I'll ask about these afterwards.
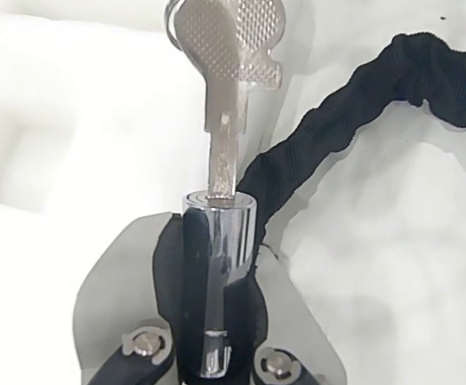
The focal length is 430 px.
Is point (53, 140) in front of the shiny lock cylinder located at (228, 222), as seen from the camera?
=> Nope
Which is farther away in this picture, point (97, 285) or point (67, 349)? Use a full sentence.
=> Ranking point (97, 285) and point (67, 349) by depth, the farther comes out as point (67, 349).
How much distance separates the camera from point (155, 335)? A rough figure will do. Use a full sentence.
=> The z-distance from the camera to point (155, 335) is 9 cm.
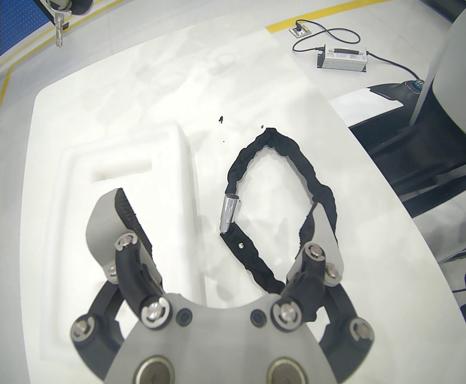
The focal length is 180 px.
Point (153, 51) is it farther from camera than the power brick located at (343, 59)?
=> Nope
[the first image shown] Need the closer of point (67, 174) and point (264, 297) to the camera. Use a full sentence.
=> Weighing point (67, 174) against point (264, 297) for camera distance, the nearer is point (264, 297).
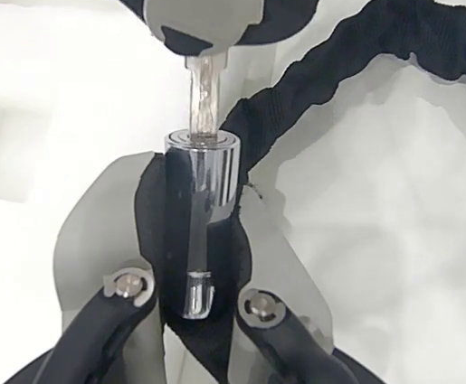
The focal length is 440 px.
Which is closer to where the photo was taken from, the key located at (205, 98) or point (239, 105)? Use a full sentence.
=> The key located at (205, 98) and point (239, 105) differ in depth, and the closer of them is the key located at (205, 98).
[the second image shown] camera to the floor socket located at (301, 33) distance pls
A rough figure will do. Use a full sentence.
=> The photo places the floor socket located at (301, 33) at a depth of 112 cm.
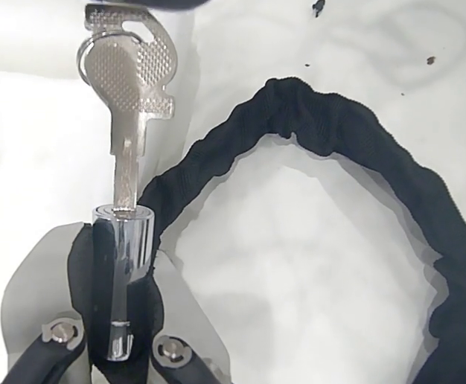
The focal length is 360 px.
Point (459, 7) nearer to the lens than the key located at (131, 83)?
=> Nope
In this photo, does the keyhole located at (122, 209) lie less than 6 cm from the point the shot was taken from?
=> Nope
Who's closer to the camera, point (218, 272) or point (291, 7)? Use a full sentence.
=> Of point (218, 272) and point (291, 7), nearest the camera position is point (218, 272).
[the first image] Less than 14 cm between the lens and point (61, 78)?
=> Nope
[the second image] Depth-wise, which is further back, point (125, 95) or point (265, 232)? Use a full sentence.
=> Between point (125, 95) and point (265, 232), the object deeper in the scene is point (125, 95).
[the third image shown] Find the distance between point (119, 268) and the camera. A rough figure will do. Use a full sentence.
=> Seen from the camera, point (119, 268) lies at a depth of 10 cm.
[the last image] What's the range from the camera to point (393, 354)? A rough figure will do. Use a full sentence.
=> The distance between the lens and point (393, 354) is 18 cm.
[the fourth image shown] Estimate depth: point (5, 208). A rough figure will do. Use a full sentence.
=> Along the camera's viewing axis, point (5, 208) is 16 cm out.
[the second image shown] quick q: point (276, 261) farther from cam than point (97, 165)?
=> Nope
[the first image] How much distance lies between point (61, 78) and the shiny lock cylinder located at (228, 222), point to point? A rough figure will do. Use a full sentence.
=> The Euclidean distance from point (61, 78) to the shiny lock cylinder located at (228, 222) measures 14 cm.
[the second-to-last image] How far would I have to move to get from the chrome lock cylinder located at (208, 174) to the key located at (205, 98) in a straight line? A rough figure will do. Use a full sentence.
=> The chrome lock cylinder located at (208, 174) and the key located at (205, 98) sit about 2 cm from each other.
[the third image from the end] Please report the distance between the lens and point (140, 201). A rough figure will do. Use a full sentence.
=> Point (140, 201) has a depth from the camera of 24 cm.
